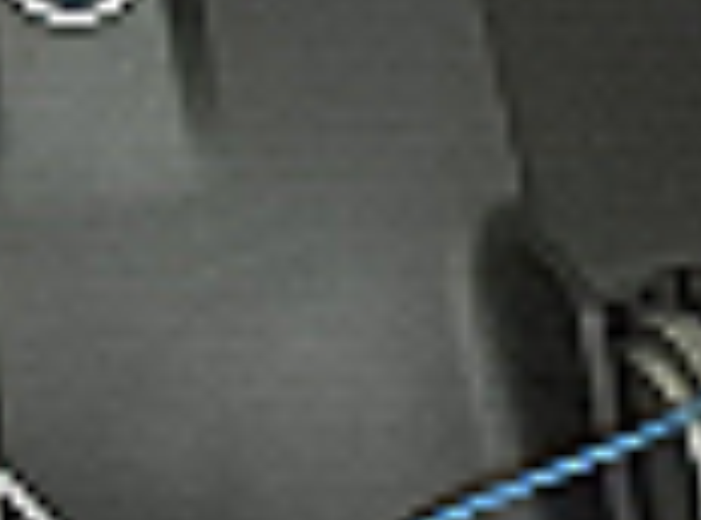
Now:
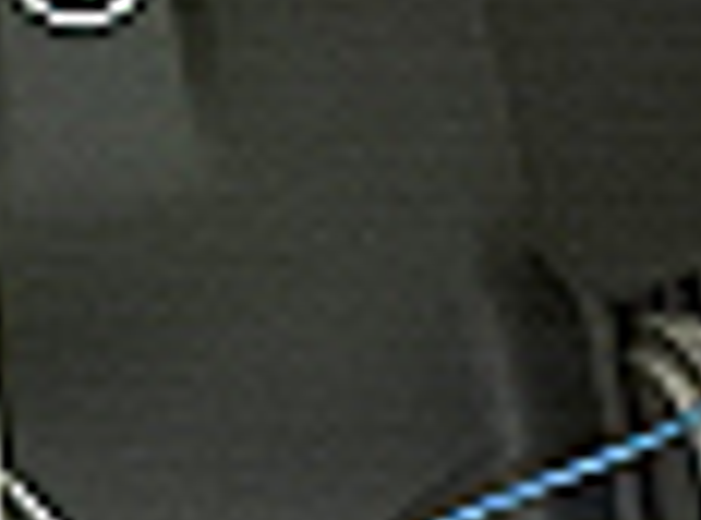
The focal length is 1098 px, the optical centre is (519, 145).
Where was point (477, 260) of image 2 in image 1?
[469, 257]
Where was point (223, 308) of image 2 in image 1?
[215, 306]
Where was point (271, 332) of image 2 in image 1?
[264, 330]
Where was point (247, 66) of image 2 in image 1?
[239, 64]
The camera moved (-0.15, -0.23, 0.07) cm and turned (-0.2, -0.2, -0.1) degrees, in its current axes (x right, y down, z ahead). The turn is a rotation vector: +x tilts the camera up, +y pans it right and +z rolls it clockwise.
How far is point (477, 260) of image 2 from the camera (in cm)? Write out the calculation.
Same point in image 1: (469, 257)
Lens distortion: small
With the camera's turn undone = (469, 257) rotated by (0.2, 0.2, 0.1) degrees = (473, 253)
Parallax in y = 253 − 260 = -7 px, too small to triangulate
Estimated depth ≈ 46.1 cm
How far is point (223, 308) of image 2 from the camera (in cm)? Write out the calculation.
Same point in image 1: (215, 306)
Lens distortion: small
With the camera's turn undone = (215, 306) rotated by (0.2, 0.2, 0.1) degrees = (219, 301)
Parallax in y = 301 − 308 = -7 px, too small to triangulate
Estimated depth ≈ 43.4 cm
